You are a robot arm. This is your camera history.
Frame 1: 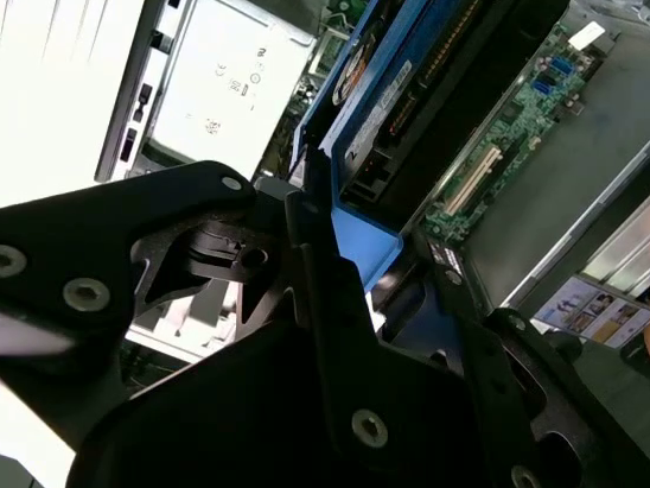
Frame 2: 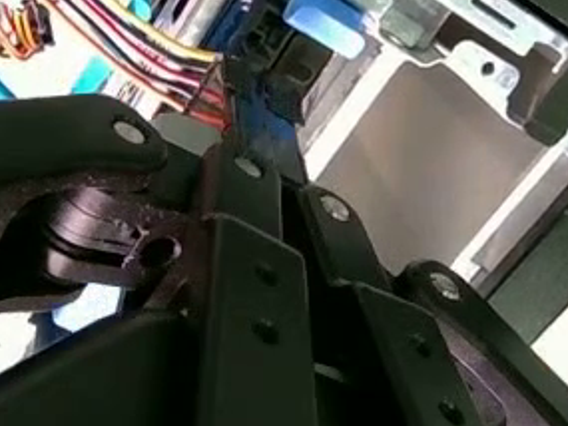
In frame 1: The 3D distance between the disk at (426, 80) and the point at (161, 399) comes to 95 mm.
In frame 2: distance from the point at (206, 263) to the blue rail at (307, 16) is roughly 81 mm
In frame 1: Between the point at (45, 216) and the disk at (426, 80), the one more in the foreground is the point at (45, 216).
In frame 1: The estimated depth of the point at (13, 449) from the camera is 67 mm.
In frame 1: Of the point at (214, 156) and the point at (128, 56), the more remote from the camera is the point at (214, 156).
